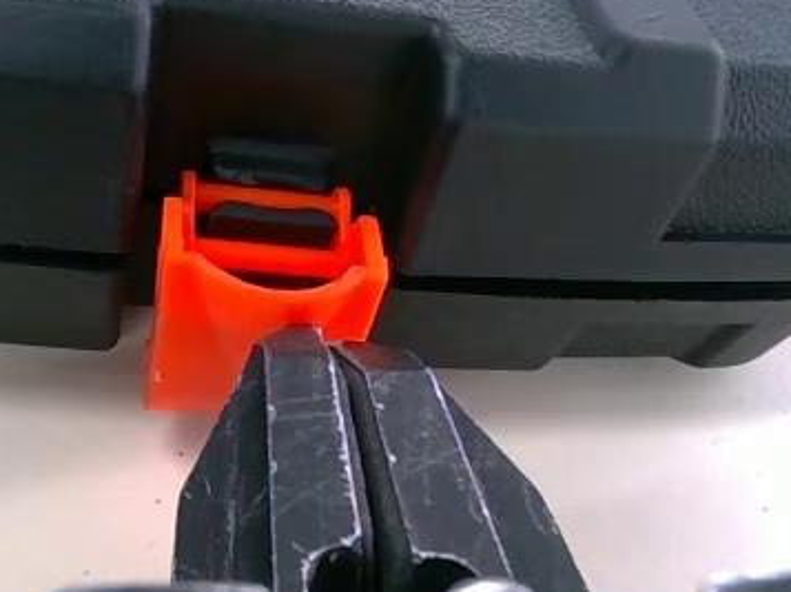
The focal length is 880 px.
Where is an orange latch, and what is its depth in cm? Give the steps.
Location: (235, 282)
Edge pixels: (155, 289), (380, 310)
Size in the image = √((380 − 155)² + (310 − 289)²) = 226 px
Physical size ≈ 2.9 cm
Distance = focal length × physical size ÷ size in the image = 880 × 2.9 ÷ 226 = 11.3 cm
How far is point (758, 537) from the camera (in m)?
0.148
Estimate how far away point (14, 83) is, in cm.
9.7
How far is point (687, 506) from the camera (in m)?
0.149
